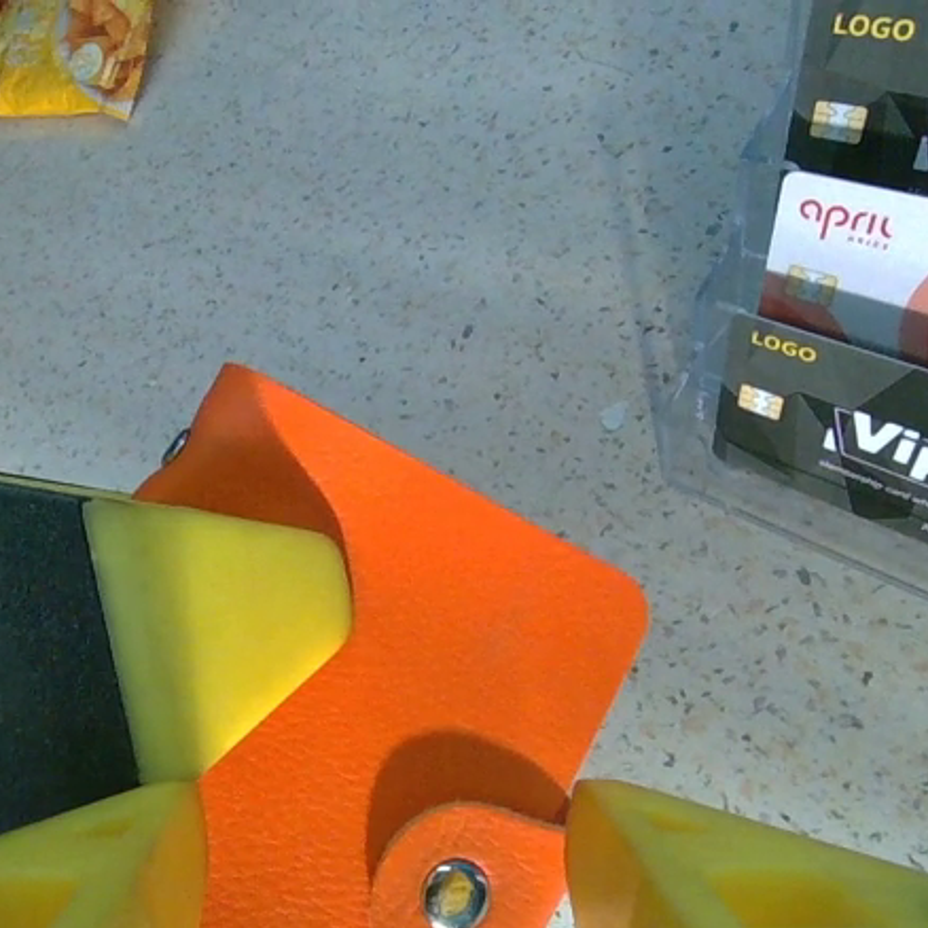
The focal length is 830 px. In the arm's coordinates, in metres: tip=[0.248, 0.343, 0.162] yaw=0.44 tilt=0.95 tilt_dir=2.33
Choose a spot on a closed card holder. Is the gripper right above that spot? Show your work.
Closed card holder: at (433, 638)
Where the gripper would land: (449, 834)
Error right in the image ≈ 0.001 m
Error up in the image ≈ 0.026 m
Image right, in the arm's axes = (cos(yaw), sin(yaw)) = (cos(0.44), sin(0.44)) = (0.905, 0.426)
Image up, in the arm's axes = (-sin(yaw), cos(yaw)) = (-0.426, 0.905)
Move = error right · image right + error up · image up = 0.001 · (0.905, 0.426) + 0.026 · (-0.426, 0.905) = (-0.010, 0.024) m
Target = tip + move = (0.248, 0.343) + (-0.010, 0.024) = (0.238, 0.367) m
Length of the move = √((-0.010)² + 0.024²) = 0.026 m
Lined up (within 0.02 m)? 0.026 ≥ 0.02, so no
